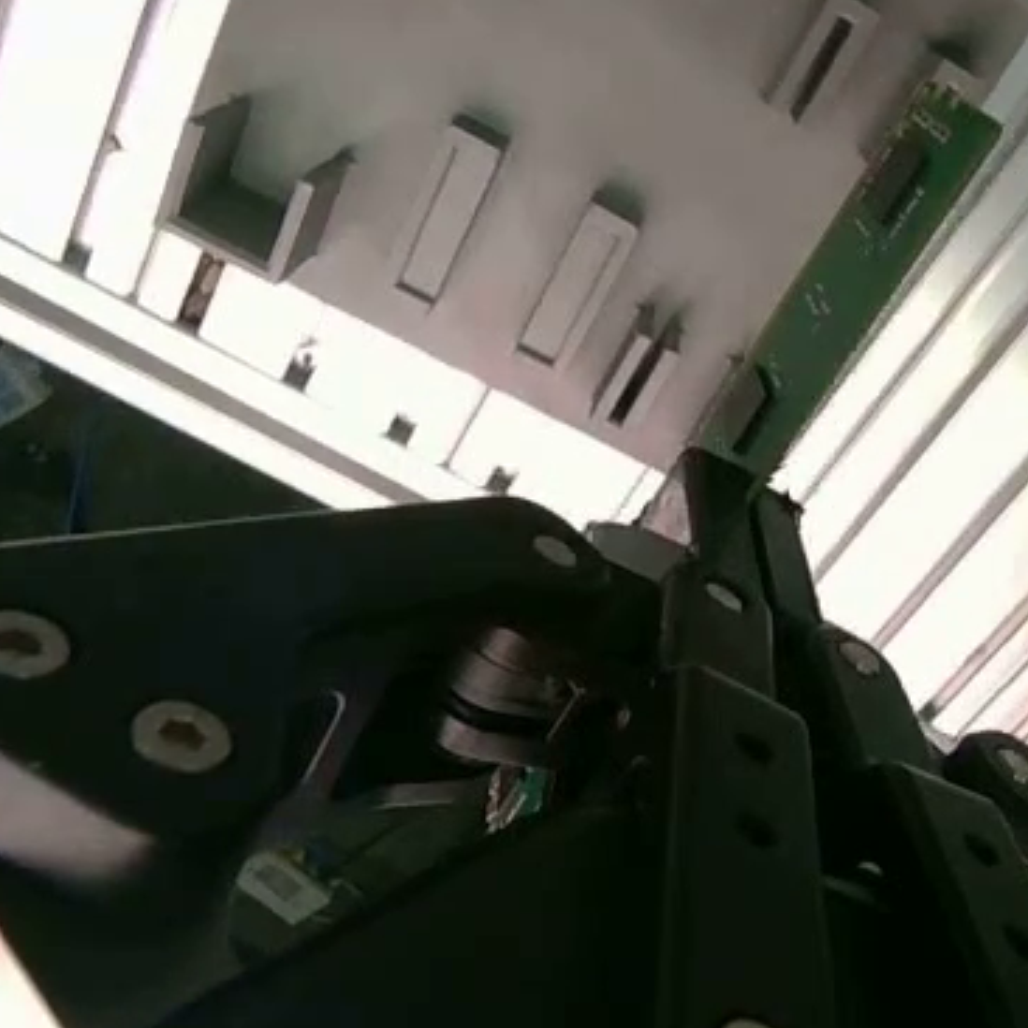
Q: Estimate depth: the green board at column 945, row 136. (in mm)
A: 156mm
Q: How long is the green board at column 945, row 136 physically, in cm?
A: 5.8cm
